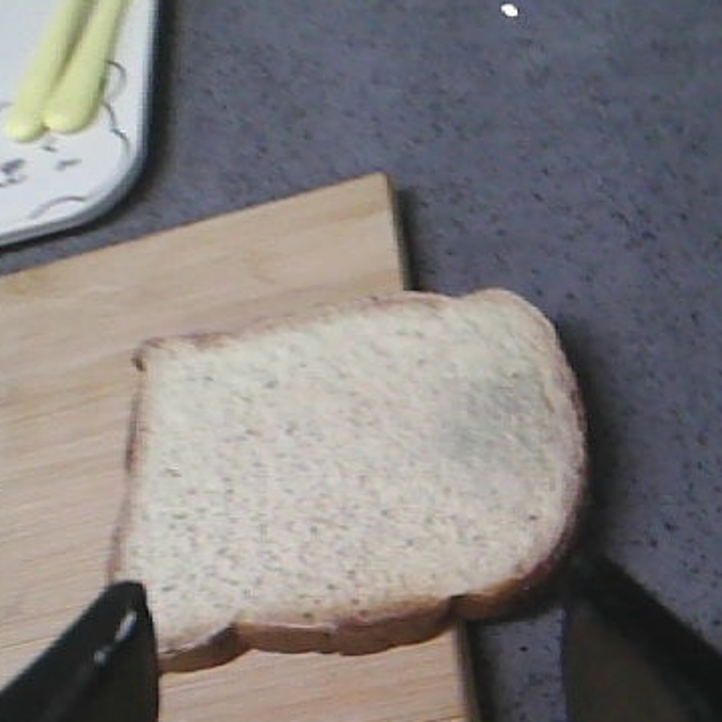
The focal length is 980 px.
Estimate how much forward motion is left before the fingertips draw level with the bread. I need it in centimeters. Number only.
15.5
